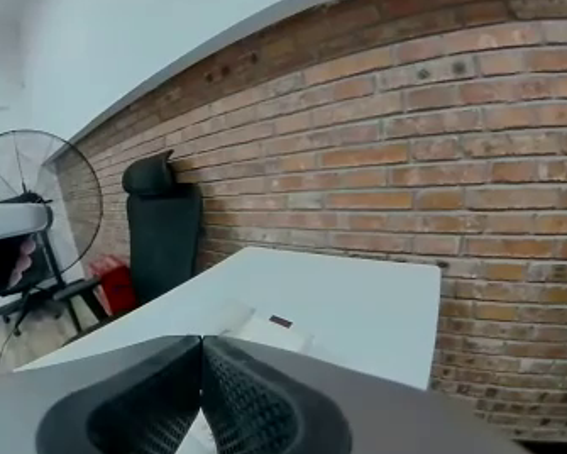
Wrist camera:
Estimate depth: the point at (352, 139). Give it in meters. 0.688m
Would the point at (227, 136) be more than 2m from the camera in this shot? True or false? false
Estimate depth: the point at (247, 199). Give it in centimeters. 90.1cm
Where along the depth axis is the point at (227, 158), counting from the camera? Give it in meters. 0.890m
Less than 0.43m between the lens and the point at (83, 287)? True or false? false
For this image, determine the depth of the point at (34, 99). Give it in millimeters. 1446mm
